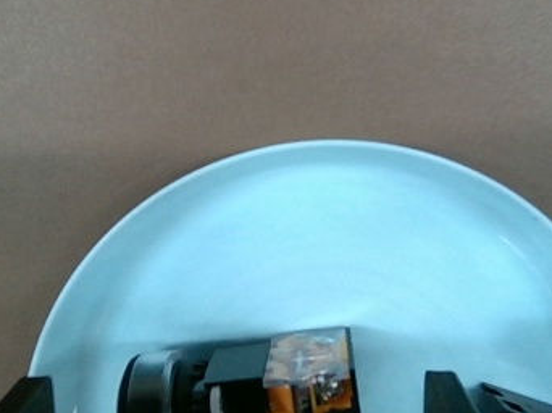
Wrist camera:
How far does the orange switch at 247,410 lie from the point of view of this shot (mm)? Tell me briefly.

That's 168 mm.

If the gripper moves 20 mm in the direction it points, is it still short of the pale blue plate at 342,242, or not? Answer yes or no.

yes

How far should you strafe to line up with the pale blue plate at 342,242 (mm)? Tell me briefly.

Something like 29 mm right.

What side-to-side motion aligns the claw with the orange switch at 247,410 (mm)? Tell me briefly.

Something like 1 mm right.

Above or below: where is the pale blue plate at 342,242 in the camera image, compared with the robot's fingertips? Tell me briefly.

The pale blue plate at 342,242 appears above the robot's fingertips in the camera image.

